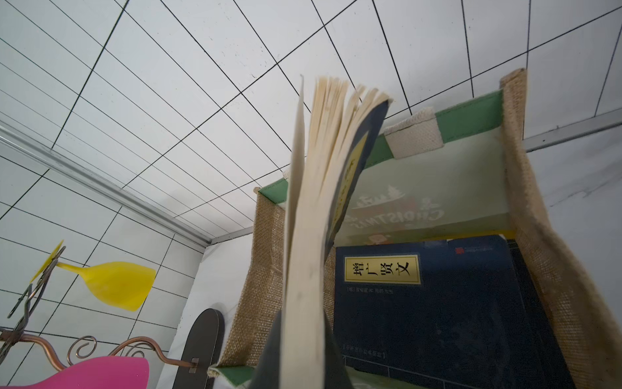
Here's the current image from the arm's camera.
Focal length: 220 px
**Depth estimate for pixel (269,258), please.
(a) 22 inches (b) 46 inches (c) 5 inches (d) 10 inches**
(d) 10 inches

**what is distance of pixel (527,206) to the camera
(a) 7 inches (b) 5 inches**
(b) 5 inches

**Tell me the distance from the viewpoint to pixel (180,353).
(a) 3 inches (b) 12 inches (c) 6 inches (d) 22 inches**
(d) 22 inches

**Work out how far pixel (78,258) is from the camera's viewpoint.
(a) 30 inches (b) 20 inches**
(b) 20 inches

